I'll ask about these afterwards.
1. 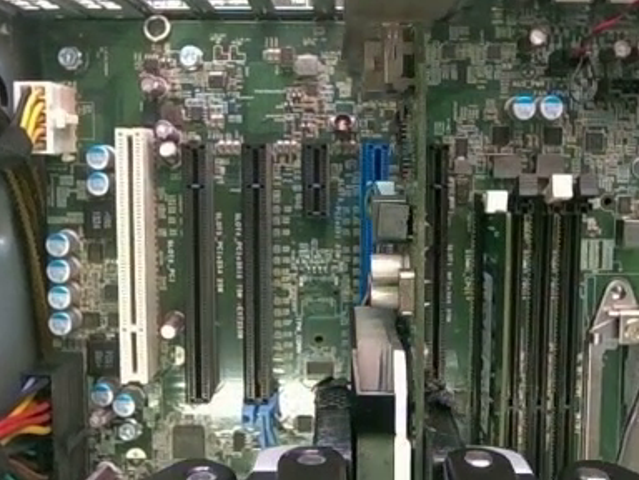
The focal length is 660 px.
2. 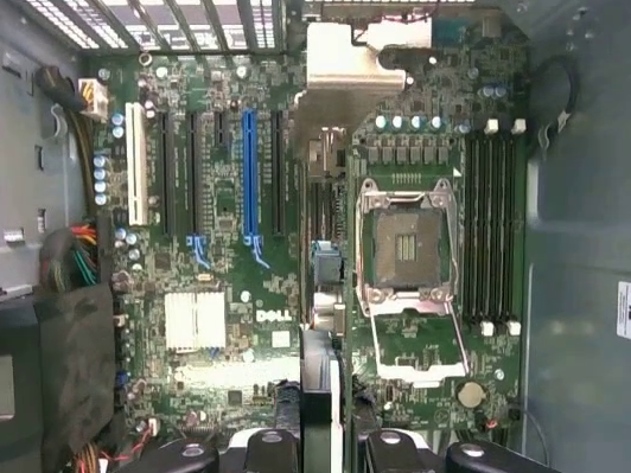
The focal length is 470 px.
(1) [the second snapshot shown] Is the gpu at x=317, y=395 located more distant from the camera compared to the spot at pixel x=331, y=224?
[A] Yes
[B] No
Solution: B
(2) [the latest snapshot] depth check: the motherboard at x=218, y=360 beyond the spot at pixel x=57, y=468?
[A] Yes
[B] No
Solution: A
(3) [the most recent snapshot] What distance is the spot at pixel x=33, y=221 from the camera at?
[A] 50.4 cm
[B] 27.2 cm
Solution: B
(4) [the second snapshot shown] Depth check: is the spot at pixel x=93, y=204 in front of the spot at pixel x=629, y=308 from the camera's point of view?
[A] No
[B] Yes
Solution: A
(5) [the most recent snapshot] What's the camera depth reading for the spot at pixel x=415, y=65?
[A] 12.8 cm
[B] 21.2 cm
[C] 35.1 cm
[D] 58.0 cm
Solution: C
